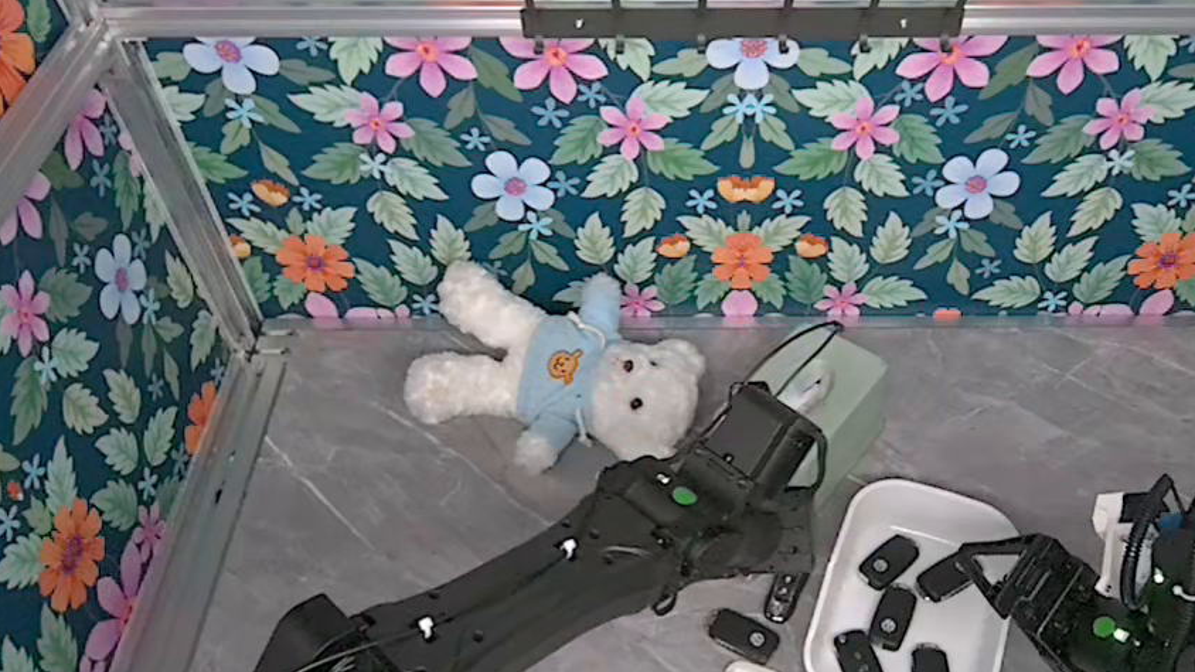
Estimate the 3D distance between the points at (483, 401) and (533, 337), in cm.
8.5
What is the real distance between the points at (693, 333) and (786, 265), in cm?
13.6
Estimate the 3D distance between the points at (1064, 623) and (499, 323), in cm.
64.5
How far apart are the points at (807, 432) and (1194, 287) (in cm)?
77.6
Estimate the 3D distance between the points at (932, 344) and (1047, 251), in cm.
16.7
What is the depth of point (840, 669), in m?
0.94
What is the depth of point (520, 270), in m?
1.21
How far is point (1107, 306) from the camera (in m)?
1.24
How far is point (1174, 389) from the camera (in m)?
1.17
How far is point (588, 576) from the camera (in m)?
0.56
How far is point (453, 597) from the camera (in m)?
0.53
